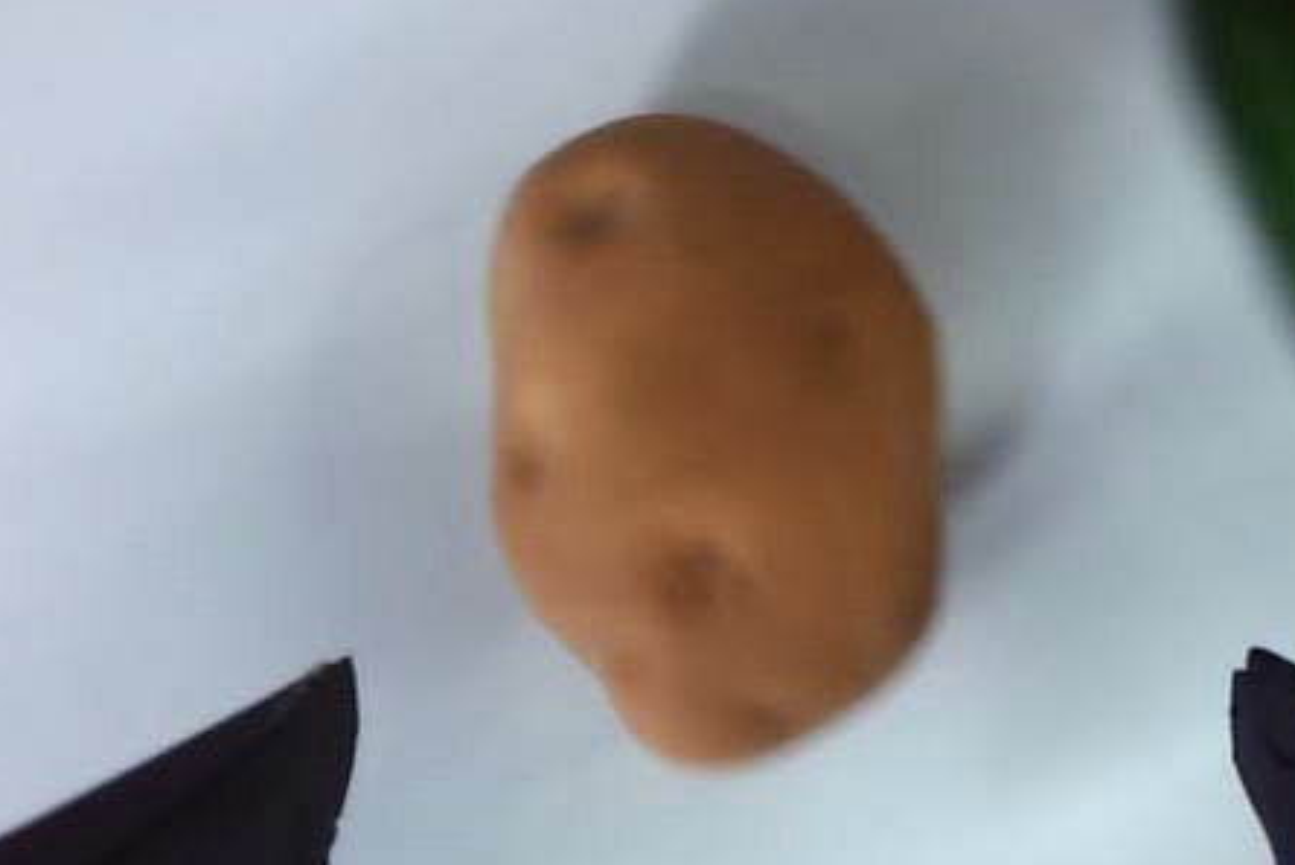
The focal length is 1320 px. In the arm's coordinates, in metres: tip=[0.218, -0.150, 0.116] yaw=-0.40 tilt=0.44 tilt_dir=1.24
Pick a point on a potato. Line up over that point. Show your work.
Potato: at (714, 365)
Going straight down, the gripper lands at: (808, 672)
Offset right in the picture ~ -0.011 m
Offset up in the picture ~ 0.038 m
Picture right, in the arm's axes = (cos(yaw), sin(yaw)) = (cos(-0.40), sin(-0.40)) = (0.921, -0.389)
Picture up, in the arm's axes = (-sin(yaw), cos(yaw)) = (0.389, 0.921)
Move = offset right * picture right + offset up * picture up = -0.011 * (0.921, -0.389) + 0.038 * (0.389, 0.921) = (0.005, 0.039) m
Target = tip + move = (0.218, -0.150) + (0.005, 0.039) = (0.223, -0.111) m
Length of the move = sqrt(0.005**2 + 0.039**2) = 0.039 m
Lined up already (within 0.02 m)? 0.039 >= 0.02, so no
